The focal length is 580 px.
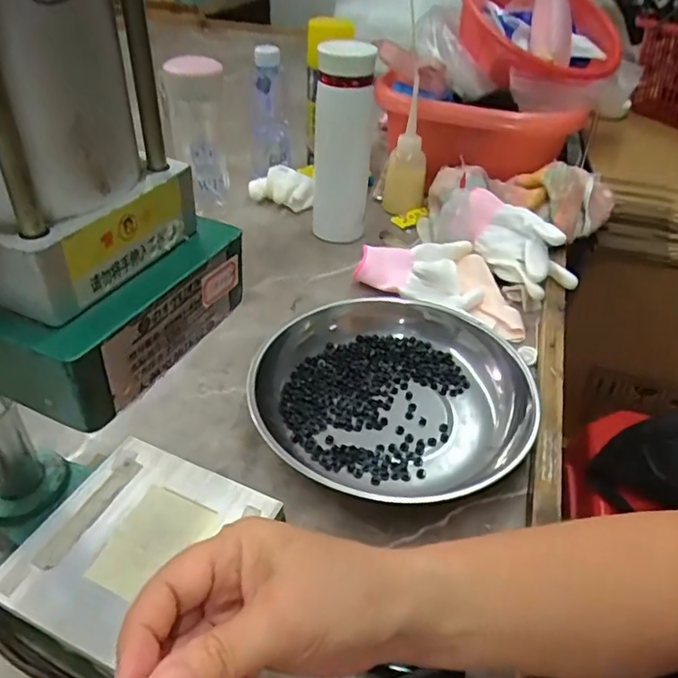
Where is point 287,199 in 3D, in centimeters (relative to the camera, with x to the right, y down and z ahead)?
(-6.7, -18.1, 75.3)

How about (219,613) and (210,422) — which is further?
(210,422)

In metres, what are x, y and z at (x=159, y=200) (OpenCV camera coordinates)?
(-0.063, -0.049, 0.204)

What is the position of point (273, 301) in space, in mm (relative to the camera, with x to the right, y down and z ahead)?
(-69, -39, 610)

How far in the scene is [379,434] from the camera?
468mm

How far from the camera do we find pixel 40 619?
301mm

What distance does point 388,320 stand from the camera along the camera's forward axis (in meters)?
0.520

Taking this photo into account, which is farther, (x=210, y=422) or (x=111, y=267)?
(x=210, y=422)

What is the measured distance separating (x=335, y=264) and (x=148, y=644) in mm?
493

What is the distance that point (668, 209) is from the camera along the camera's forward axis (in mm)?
665

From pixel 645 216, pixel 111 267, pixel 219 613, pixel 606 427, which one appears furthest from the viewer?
pixel 606 427

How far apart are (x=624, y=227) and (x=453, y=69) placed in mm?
276

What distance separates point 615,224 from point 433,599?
1.815 feet

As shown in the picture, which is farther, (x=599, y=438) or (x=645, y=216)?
(x=599, y=438)

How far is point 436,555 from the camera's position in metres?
0.272

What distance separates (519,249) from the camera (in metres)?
0.610

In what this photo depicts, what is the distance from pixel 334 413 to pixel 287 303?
0.554 feet

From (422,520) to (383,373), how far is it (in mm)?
150

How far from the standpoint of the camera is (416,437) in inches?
18.36

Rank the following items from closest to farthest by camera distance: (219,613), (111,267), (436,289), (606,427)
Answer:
(111,267) < (219,613) < (436,289) < (606,427)

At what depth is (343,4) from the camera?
1.404 meters

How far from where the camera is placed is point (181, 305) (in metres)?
0.213

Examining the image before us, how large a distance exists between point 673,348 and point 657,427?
137mm
